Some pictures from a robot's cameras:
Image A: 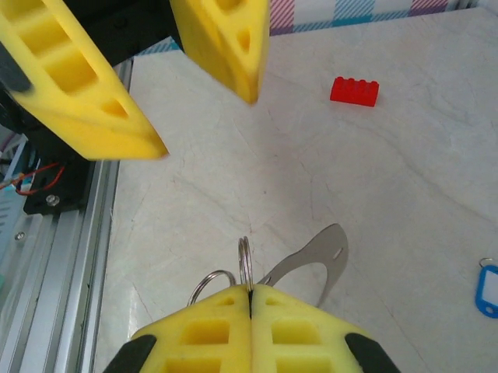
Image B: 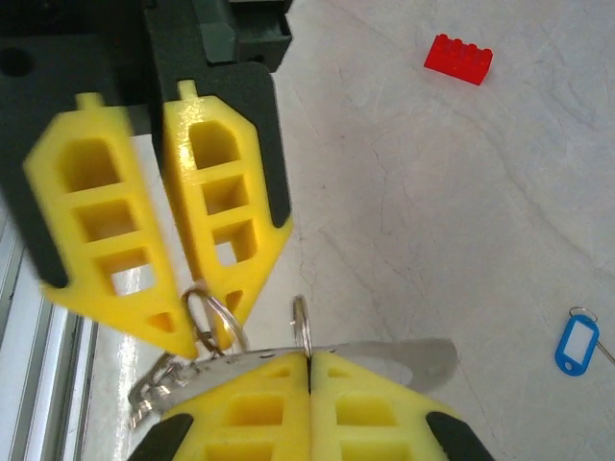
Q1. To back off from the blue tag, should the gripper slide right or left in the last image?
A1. left

